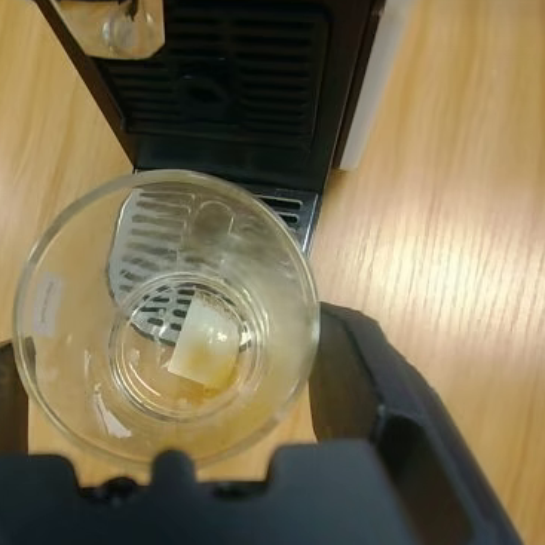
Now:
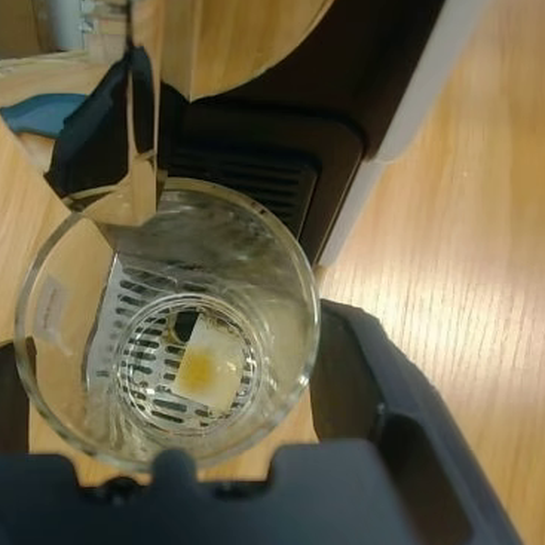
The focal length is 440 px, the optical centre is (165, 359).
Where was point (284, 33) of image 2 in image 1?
out of view
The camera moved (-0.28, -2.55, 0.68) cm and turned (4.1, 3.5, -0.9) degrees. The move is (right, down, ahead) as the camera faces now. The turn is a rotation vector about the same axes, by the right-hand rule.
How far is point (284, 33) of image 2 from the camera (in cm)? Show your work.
Match in image 1: out of view, so can't triangulate
Estimated depth ≈ 7.0 cm
